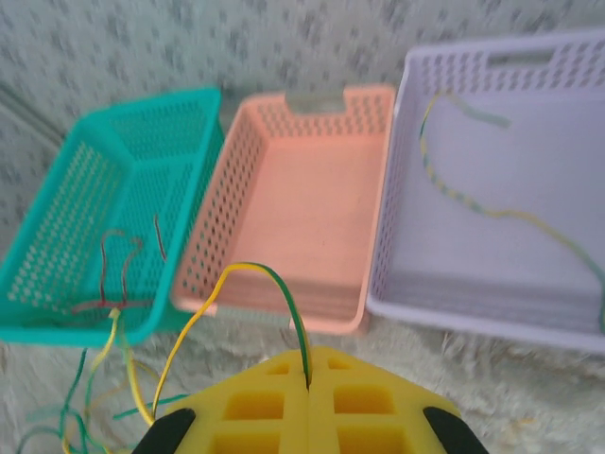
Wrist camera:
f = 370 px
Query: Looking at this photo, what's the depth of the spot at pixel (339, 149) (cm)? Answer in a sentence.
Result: The spot at pixel (339, 149) sits about 51.8 centimetres away.
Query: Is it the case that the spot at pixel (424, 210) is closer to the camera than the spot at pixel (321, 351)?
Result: No
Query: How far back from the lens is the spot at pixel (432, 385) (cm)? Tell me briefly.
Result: Roughly 35.1 centimetres from the viewpoint.
